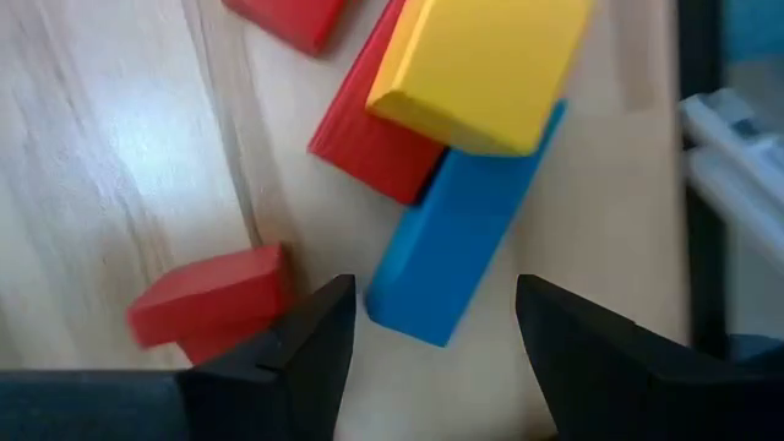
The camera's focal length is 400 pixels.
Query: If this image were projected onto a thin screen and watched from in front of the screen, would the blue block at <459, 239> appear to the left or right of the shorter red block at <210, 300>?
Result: right
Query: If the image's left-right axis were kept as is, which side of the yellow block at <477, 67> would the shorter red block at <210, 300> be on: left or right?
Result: left
